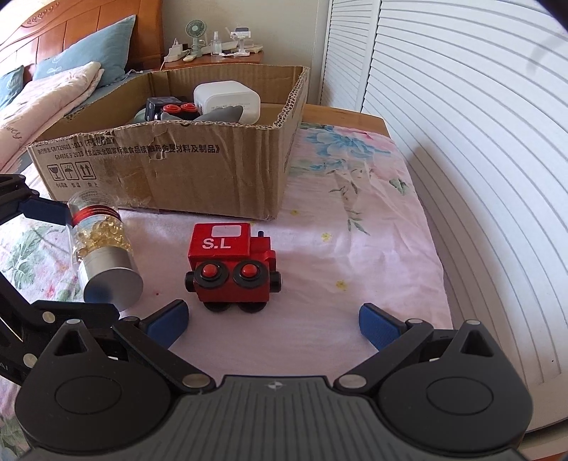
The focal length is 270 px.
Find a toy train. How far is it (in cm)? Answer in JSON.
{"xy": [233, 264], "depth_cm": 14.4}
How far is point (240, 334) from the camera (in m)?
0.143
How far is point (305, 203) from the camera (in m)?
0.216
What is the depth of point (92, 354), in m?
0.055
